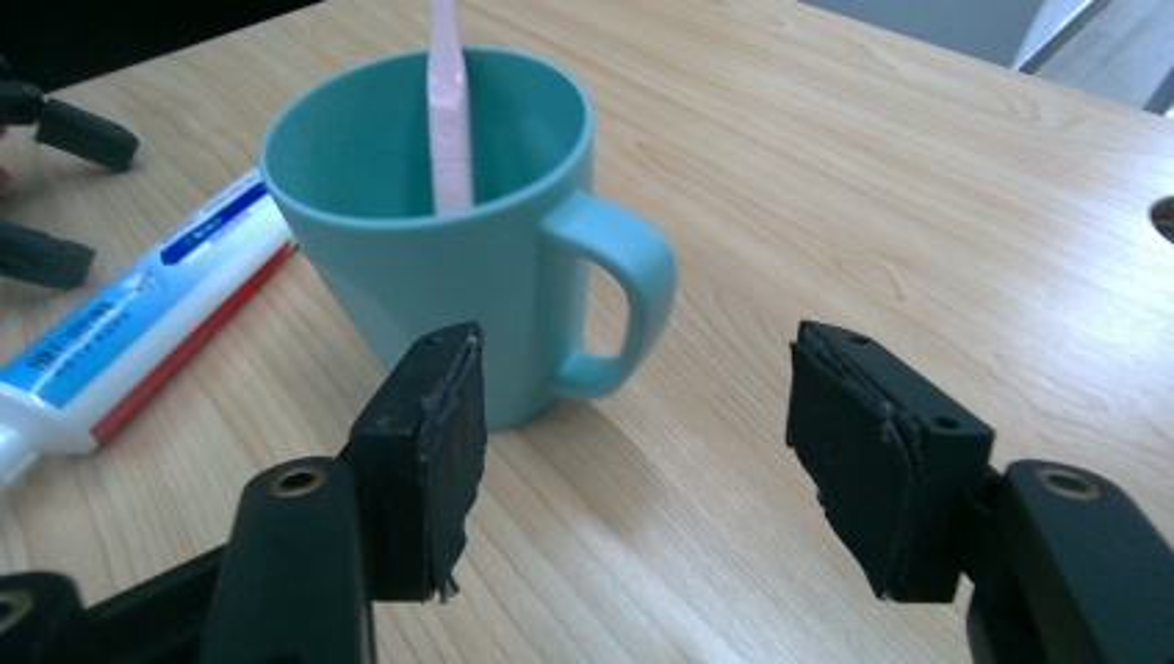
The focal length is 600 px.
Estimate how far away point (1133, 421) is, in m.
0.201
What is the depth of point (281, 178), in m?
0.157
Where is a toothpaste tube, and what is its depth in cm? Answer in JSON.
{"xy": [84, 377], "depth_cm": 20.0}
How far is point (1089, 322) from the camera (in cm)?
22.8
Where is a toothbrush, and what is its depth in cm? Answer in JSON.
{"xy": [449, 142], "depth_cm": 18.1}
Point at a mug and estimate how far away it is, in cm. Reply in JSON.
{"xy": [422, 269], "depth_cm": 14.0}
